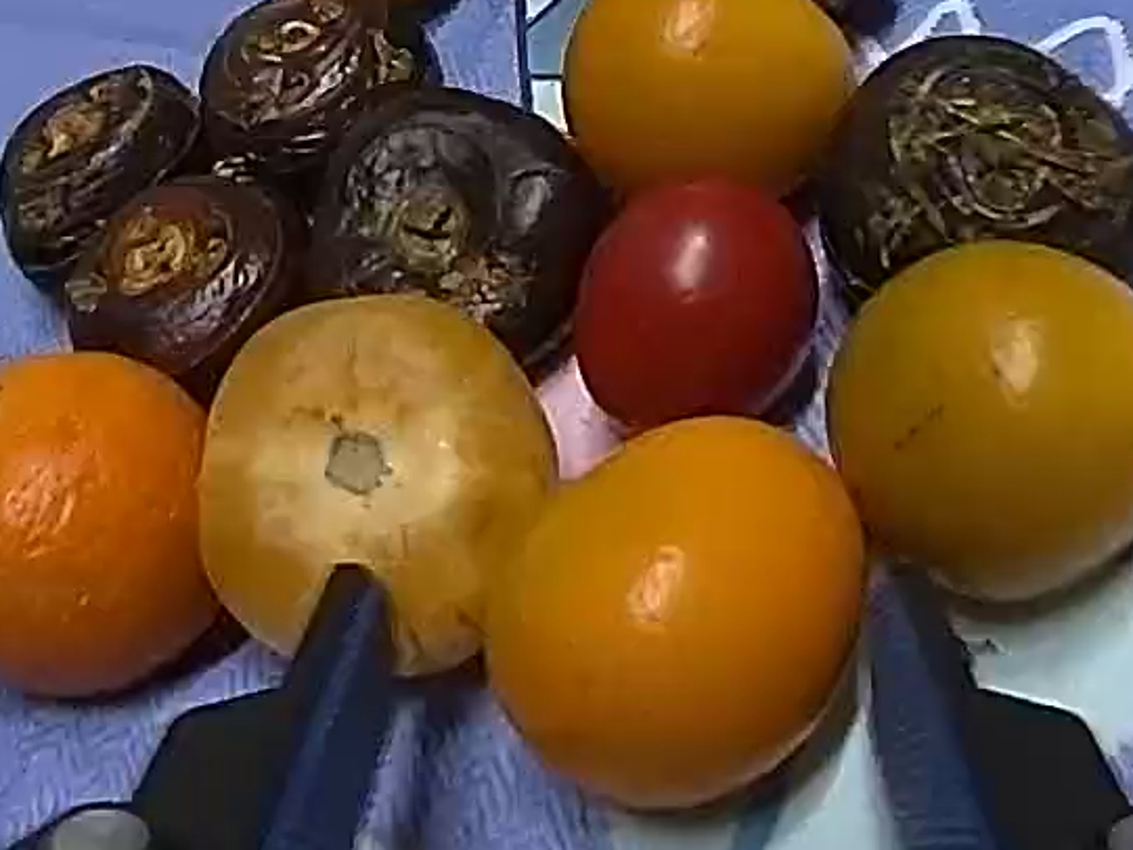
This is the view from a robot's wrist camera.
Would a ruler show the glossy orange-yellow tomato as wider than 20 millimetres? Yes.
If I'm looking through this camera, how far away is the glossy orange-yellow tomato, in millimetres? 115 millimetres.
